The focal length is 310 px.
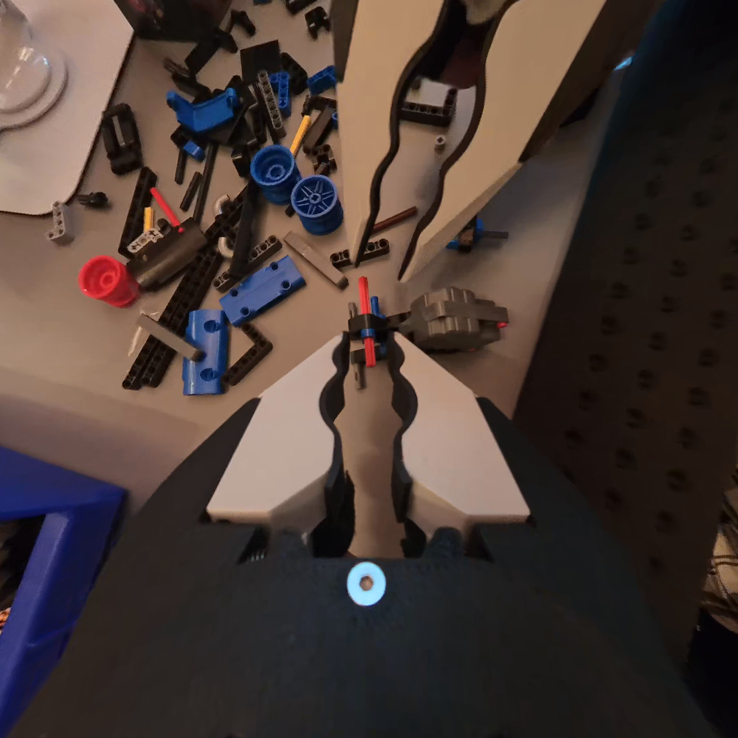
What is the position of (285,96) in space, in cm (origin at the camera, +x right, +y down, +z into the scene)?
(-6.2, -20.3, 23.0)

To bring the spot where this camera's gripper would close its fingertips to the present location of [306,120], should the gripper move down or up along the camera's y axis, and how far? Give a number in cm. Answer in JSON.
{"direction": "up", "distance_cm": 16.6}

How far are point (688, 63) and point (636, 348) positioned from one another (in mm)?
178

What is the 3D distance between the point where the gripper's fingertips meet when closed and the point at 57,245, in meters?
0.268

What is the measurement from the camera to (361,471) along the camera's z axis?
0.185m

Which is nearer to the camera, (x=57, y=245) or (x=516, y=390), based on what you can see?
(x=516, y=390)

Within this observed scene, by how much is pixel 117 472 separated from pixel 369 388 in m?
0.174

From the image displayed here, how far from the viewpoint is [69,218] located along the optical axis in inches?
9.45

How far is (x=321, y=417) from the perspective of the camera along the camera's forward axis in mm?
88

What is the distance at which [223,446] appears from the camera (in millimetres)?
78

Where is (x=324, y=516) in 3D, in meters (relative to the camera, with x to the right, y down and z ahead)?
(-0.011, 0.036, 0.075)

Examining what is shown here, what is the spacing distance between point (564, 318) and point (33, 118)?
43.0 centimetres

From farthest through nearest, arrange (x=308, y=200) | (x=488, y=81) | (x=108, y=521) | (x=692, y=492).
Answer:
(x=308, y=200), (x=108, y=521), (x=692, y=492), (x=488, y=81)

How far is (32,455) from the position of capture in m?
0.211

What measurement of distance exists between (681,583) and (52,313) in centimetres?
41.2

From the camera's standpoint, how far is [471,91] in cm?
22.1

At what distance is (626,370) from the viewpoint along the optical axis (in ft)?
0.523

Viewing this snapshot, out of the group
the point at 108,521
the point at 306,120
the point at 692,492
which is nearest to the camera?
the point at 692,492

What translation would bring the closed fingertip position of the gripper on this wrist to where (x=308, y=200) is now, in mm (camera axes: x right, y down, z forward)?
(-40, -94, 51)

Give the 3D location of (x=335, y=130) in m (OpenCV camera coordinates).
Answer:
(-0.025, -0.176, 0.228)

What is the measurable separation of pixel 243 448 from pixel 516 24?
0.467 ft

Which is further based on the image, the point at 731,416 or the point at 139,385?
the point at 139,385

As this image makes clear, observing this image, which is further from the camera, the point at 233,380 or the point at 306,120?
the point at 306,120

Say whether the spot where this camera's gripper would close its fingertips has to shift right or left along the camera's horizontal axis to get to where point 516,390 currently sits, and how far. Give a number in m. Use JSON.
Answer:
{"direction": "right", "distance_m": 0.087}

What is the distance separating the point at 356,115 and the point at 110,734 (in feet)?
0.506

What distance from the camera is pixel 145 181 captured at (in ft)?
0.754

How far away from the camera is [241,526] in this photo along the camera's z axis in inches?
2.41
